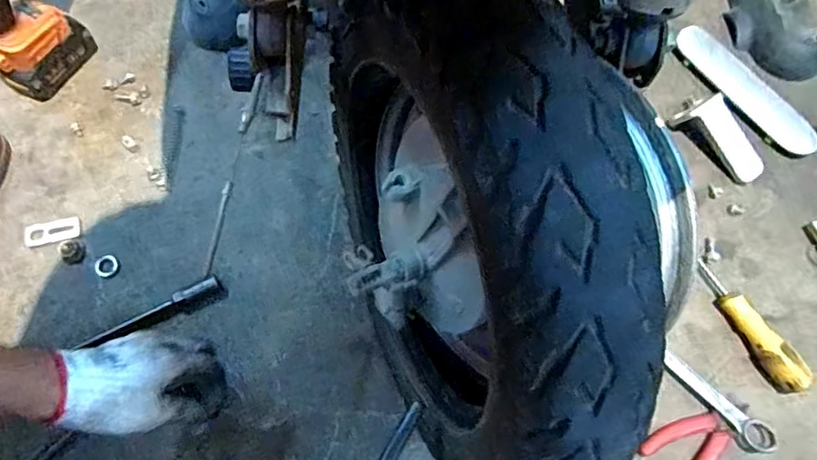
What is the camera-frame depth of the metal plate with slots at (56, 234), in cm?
61.2
